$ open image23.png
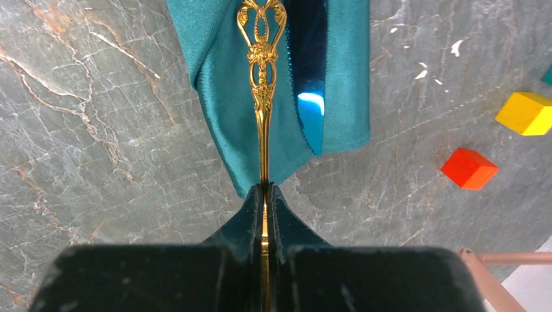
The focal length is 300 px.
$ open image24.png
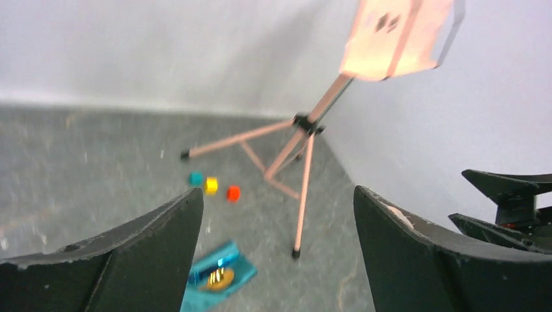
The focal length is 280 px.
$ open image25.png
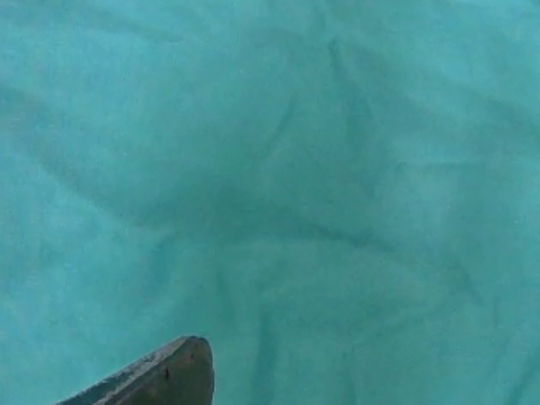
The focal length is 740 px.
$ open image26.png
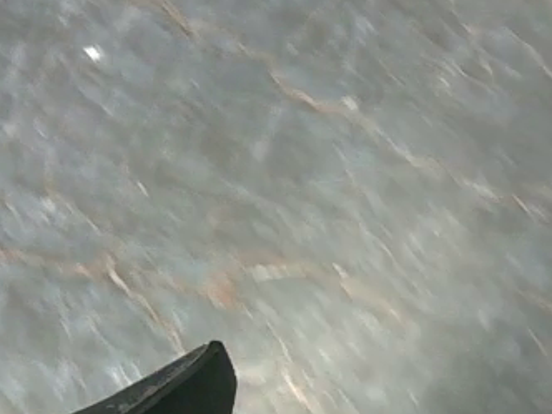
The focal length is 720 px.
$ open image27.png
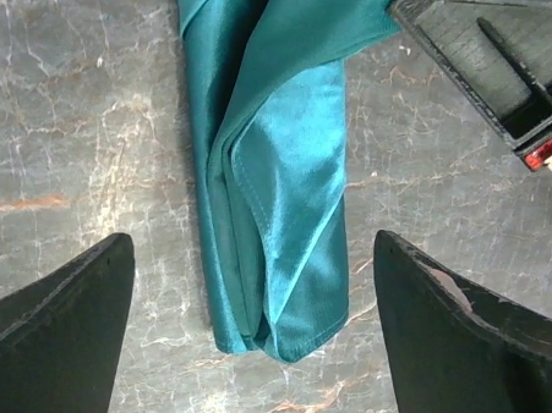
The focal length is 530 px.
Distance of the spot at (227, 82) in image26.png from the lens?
0.269 metres
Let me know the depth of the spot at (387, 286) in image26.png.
0.228 metres
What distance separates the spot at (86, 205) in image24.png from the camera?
0.533 metres
